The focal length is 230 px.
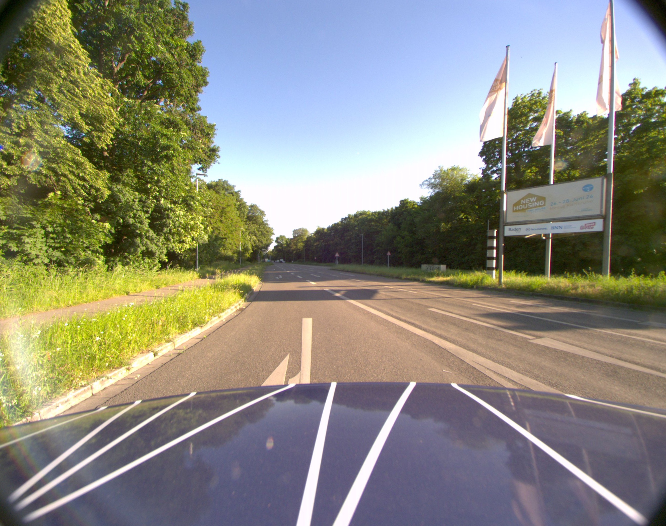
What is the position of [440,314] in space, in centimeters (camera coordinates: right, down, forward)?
(318, 146, 701)

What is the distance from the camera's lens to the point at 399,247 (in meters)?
44.2

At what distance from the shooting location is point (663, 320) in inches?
234

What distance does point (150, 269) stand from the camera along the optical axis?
13.0 m

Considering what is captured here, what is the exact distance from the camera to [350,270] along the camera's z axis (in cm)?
2998

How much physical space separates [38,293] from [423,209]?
50.6 metres

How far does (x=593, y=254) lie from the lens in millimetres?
21796

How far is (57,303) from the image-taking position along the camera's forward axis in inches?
281

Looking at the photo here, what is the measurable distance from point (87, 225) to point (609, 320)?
17911 millimetres

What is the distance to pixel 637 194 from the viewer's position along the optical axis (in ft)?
60.0

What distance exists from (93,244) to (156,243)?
302cm

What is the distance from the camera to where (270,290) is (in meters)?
13.2

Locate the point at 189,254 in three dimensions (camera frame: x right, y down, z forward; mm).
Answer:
(-11632, -874, 18761)

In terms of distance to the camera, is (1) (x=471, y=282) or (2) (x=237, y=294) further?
(1) (x=471, y=282)

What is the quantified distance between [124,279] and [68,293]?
2795 mm

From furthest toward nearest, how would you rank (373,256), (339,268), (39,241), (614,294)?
1. (373,256)
2. (339,268)
3. (39,241)
4. (614,294)

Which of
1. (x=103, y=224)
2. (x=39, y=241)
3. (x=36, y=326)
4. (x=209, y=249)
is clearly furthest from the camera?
(x=209, y=249)

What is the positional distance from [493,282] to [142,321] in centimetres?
1440

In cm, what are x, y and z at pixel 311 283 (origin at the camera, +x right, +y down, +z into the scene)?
(-162, 126, 1668)

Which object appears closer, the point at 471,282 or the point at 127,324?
the point at 127,324

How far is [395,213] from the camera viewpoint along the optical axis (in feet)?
195

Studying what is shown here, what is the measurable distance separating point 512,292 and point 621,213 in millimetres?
20203
